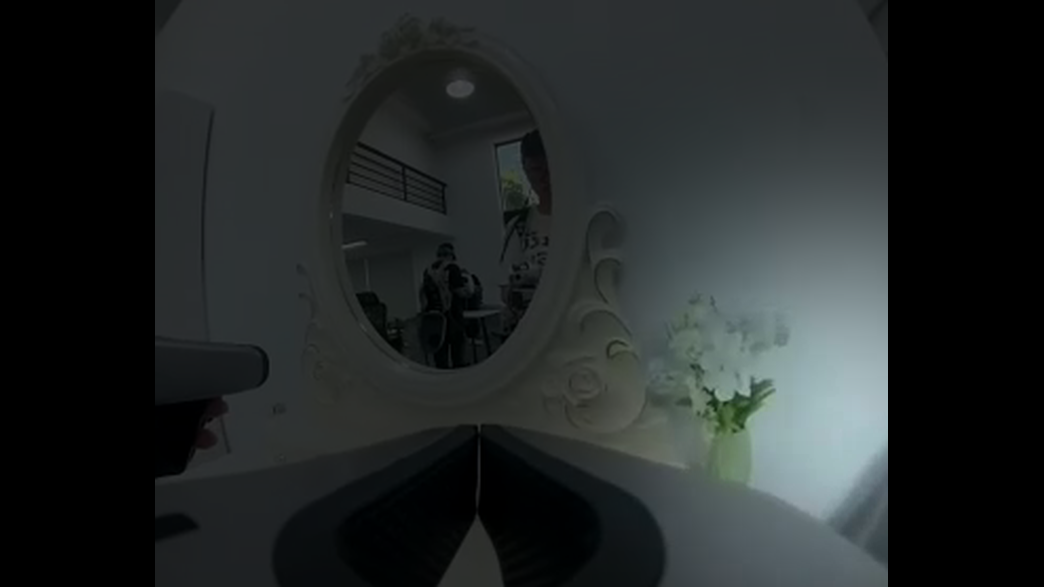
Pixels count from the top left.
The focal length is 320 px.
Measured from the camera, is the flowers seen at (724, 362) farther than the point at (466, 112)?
No
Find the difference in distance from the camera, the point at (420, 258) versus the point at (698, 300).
14.2 centimetres
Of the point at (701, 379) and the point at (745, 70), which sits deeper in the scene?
The point at (745, 70)
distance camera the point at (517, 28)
45.0 centimetres
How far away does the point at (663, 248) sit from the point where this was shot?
43.1 centimetres
